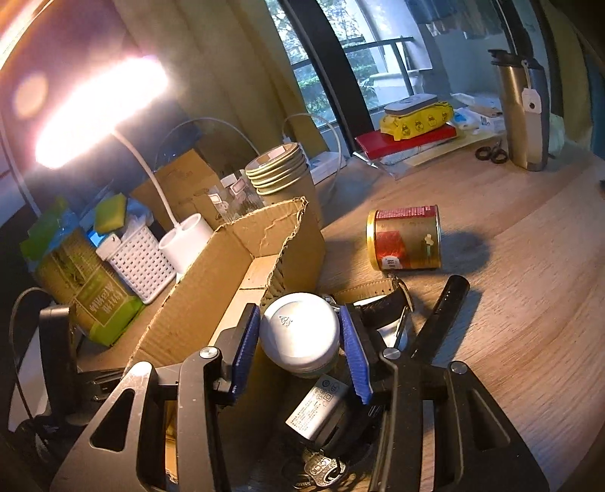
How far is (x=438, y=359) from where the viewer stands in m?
0.129

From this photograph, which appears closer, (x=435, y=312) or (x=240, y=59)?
(x=435, y=312)

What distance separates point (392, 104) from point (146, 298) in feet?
1.828

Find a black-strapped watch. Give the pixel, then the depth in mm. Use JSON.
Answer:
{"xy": [382, 307], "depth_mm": 144}

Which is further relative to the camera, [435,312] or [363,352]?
[435,312]

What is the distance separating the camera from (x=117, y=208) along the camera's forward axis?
0.970 feet

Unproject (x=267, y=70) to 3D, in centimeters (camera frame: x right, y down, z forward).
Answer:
(-5.8, -32.8, 34.0)

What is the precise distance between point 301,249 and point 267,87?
1.158ft

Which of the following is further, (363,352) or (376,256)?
(376,256)

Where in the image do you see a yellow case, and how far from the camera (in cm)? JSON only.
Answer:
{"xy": [416, 117], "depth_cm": 30.9}

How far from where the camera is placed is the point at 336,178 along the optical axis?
1.342ft

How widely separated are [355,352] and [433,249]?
113mm

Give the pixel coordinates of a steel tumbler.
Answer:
[526,110]

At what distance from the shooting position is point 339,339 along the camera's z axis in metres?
0.103

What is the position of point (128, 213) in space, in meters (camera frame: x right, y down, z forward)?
(-0.307, -0.061, 0.335)

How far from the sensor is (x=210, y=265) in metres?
0.250

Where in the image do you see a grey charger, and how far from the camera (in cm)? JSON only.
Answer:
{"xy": [318, 409], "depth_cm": 10.7}

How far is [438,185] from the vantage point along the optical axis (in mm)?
268

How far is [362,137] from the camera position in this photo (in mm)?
416

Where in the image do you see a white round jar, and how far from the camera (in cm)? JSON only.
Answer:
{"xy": [299, 333], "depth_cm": 10.5}

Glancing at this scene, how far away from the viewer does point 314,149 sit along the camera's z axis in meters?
0.456

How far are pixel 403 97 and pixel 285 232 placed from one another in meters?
2.308

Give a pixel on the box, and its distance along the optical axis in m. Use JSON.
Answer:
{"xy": [212, 288], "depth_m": 0.246}
